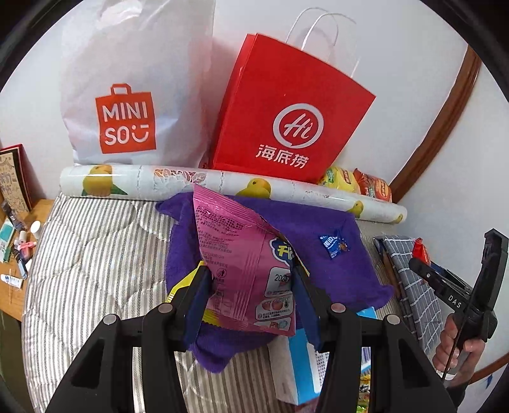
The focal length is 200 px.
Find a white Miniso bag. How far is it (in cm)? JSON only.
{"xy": [127, 95], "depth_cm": 16.3}
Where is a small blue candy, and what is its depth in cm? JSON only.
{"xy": [334, 246], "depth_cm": 33.4}
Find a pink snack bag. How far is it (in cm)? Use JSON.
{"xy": [242, 260], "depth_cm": 10.8}
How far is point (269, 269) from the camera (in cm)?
10.7
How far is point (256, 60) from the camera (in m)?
0.184
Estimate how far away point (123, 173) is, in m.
0.227
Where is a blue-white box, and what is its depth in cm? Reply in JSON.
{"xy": [296, 368], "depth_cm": 14.8}
